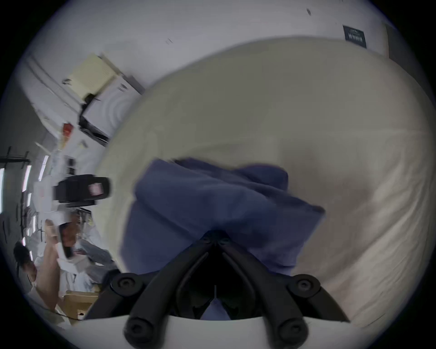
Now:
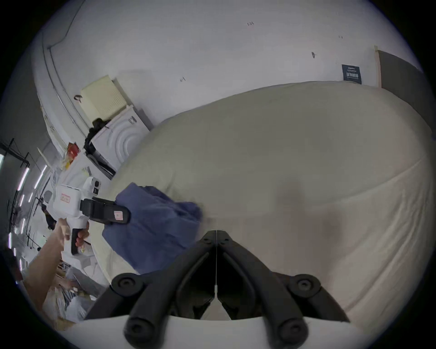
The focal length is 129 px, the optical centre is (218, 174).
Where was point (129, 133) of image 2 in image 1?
[120, 101]
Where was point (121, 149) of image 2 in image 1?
[114, 117]
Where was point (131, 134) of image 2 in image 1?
[123, 101]
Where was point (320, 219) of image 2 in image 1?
[270, 153]
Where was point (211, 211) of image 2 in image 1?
[166, 151]
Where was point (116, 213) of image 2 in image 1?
moved
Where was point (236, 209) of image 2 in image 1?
[185, 146]
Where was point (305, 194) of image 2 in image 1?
[257, 125]
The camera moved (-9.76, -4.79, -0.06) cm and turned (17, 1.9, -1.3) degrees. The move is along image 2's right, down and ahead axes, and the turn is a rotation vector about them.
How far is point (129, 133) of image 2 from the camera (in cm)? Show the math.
Match in image 1: (120, 101)
Lens distortion: too large to triangulate
Depth by eye ~ 98.6 cm
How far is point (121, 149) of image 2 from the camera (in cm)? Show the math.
Match in image 1: (114, 117)
Lens distortion: too large to triangulate
Depth by eye ~ 92.4 cm
